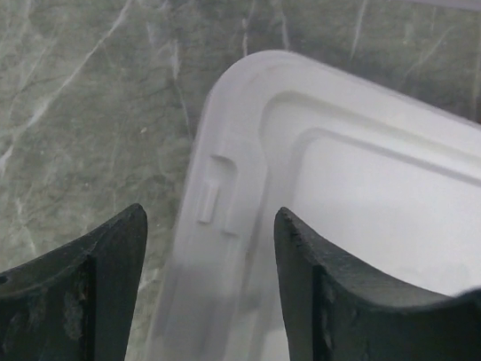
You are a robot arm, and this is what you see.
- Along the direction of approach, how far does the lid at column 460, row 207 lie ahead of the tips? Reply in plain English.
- Counting only the direction the gripper points, the lid at column 460, row 207 is ahead of the jaw tips by 1.6 centimetres.
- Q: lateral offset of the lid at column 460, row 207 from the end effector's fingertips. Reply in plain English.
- Centering the tool tip on the lid at column 460, row 207 calls for a sideways translation of 11.3 centimetres right.
